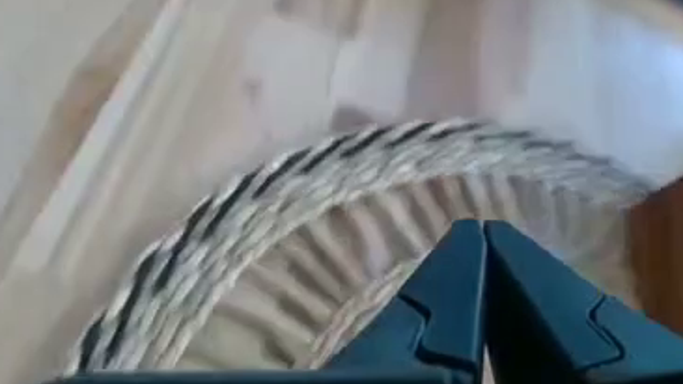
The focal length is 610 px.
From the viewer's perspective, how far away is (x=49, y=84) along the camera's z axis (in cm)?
24.8

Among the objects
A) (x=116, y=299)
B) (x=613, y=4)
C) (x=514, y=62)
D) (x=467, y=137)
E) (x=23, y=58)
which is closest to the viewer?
(x=116, y=299)

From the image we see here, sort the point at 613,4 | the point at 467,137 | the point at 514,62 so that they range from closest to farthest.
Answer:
the point at 467,137
the point at 514,62
the point at 613,4

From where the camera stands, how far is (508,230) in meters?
0.100

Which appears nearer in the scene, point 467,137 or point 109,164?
point 109,164

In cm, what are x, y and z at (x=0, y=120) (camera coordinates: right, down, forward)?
(-12.0, -2.6, 23.7)

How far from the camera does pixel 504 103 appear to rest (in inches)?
12.44

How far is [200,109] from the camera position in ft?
0.860

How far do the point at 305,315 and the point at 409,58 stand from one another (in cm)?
14.7

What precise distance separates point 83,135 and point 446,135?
15.2 cm

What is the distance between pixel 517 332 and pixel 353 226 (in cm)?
17.3

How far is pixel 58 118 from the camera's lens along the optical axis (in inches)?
9.59

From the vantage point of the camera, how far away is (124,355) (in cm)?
21.0

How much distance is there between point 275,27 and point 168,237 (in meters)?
0.118

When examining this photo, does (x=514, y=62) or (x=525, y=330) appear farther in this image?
(x=514, y=62)

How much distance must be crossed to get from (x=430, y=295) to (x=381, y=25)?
26.1cm

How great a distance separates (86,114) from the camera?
24.7 cm

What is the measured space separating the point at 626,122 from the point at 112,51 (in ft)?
0.894

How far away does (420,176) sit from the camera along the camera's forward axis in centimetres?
27.3

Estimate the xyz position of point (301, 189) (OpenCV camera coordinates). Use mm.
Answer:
(-15, -1, 254)

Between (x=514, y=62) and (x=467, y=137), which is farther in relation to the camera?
(x=514, y=62)

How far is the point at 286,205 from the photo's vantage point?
9.78 inches

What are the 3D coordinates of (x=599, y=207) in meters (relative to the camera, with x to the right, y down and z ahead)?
(0.131, 0.009, 0.299)
